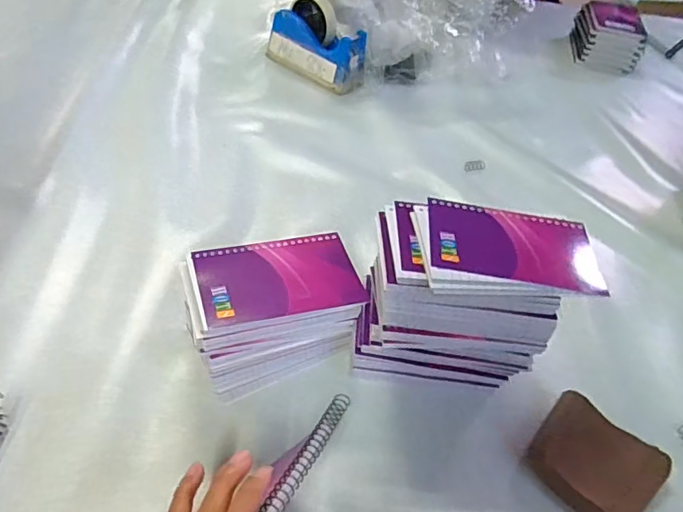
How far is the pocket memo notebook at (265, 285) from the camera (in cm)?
42.1
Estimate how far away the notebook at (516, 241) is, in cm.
40.7
